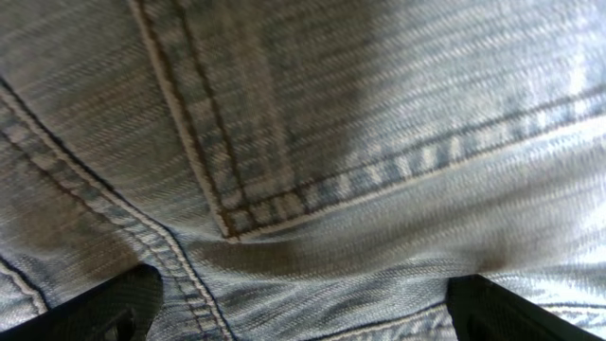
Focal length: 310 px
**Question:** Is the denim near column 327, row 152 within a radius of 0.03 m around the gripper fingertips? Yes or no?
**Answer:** No

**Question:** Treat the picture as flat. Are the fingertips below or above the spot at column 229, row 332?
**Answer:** Above

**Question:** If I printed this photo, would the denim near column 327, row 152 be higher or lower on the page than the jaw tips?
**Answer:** Higher

